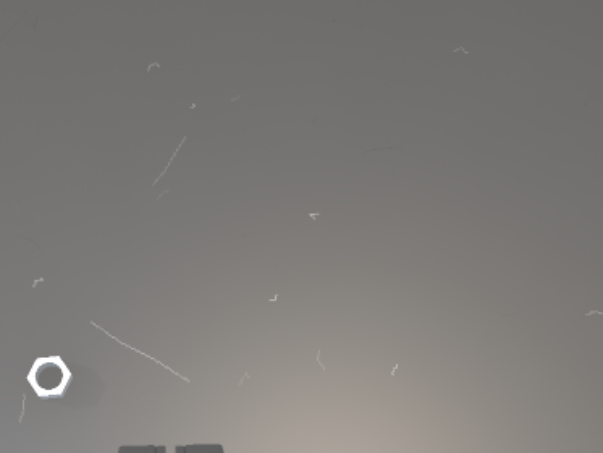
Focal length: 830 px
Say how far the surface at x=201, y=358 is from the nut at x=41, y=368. Around 4.1 cm.
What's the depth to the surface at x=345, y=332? It's roughly 22.3 cm from the lens.
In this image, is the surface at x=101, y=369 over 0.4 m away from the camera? nope
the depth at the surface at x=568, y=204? Close to 24.6 cm.
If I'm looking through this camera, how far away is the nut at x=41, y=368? Depth: 20.4 cm.
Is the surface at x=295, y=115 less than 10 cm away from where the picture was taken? nope
